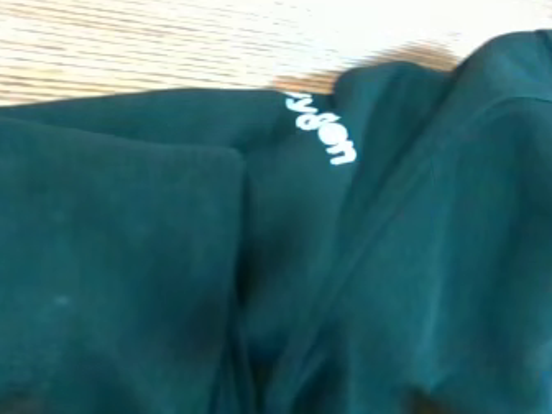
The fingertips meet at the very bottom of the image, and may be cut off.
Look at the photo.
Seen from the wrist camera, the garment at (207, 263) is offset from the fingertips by 0.004 metres left.
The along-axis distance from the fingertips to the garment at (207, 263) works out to 0.079 metres.
